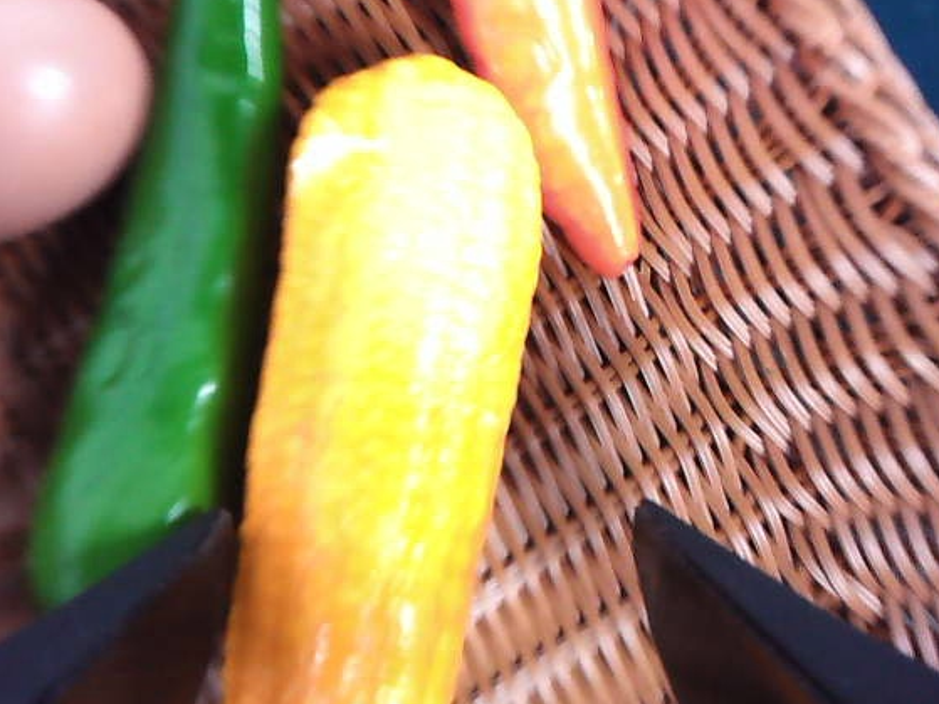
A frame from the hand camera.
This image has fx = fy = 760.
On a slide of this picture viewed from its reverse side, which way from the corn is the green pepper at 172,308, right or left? Right
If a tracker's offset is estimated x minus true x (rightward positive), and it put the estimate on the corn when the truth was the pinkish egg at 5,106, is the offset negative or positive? Positive
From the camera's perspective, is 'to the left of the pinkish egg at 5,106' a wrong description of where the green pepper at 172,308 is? Yes
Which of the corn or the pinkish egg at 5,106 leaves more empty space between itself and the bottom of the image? The pinkish egg
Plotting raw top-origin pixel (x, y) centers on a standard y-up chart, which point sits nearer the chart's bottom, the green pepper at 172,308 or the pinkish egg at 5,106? The pinkish egg
